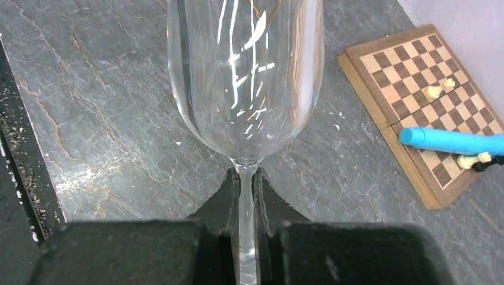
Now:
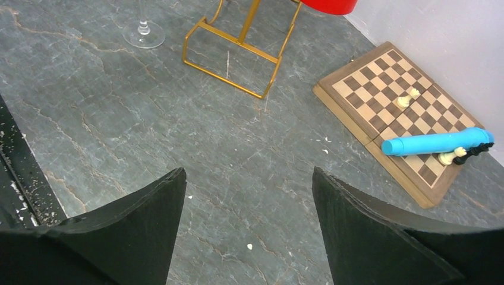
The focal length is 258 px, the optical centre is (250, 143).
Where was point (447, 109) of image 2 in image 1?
[479, 111]
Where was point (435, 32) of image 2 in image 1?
[490, 20]
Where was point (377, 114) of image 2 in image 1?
[402, 99]
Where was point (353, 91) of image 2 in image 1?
[382, 69]
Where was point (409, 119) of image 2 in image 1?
[435, 112]
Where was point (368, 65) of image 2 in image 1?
[403, 45]
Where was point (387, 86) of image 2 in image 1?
[420, 72]
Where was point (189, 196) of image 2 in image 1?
[177, 142]
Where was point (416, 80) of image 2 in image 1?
[453, 73]
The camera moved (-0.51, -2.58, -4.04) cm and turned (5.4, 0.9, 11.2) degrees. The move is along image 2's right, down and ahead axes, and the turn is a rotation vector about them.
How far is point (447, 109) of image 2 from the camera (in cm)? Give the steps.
In image 1: (479, 111)
Lens distortion: small
Without the rotation = (479, 111) rotated by (-5.4, -0.9, -11.2) degrees = (461, 93)
Shift in y = 93 - 109 = -16 px
Pixels from centre = 93 - 143 = -50 px
Depth = (focal length * move down - pixels from centre * move ahead) / shift = (258 * (-2.58) - (-50) * (-4.04)) / (-16) = (-665.64 - 202) / (-16) = -867.64 / (-16) = 54.2 cm
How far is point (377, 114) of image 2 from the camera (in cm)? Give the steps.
In image 1: (402, 99)
Lens distortion: small
Without the rotation = (402, 99) rotated by (-5.4, -0.9, -11.2) degrees = (385, 96)
Shift in y = 96 - 114 = -18 px
Pixels from centre = 96 - 143 = -47 px
Depth = (focal length * move down - pixels from centre * move ahead) / shift = (258 * (-2.58) - (-47) * (-4.04)) / (-18) = (-665.64 - 189.88) / (-18) = -855.52 / (-18) = 47.5 cm
